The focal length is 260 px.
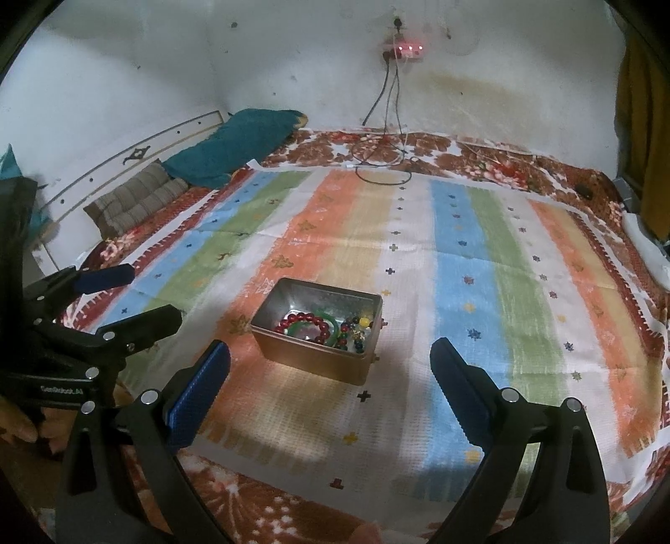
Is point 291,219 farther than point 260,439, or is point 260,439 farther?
point 291,219

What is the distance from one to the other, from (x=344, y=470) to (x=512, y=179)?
0.990 m

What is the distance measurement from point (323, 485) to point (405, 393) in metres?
0.141

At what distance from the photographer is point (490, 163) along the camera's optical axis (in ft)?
2.587

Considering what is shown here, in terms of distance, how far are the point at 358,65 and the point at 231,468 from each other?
4.222ft

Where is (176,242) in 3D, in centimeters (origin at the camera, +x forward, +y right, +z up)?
(56.0, -39.8, 7.9)

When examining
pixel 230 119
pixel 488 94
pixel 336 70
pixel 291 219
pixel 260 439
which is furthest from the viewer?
pixel 230 119

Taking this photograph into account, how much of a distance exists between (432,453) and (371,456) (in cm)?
6.4

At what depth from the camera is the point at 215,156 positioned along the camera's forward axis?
839mm

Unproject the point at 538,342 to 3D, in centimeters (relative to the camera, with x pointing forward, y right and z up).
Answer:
(29.3, 31.3, -10.4)

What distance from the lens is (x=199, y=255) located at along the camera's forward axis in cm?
51.0

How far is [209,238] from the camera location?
0.560m

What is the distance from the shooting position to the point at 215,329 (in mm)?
351

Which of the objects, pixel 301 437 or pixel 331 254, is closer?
pixel 301 437

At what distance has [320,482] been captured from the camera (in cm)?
19.2

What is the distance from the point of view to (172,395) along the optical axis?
0.226ft

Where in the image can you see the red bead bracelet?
(308,324)

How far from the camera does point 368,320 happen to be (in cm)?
34.4
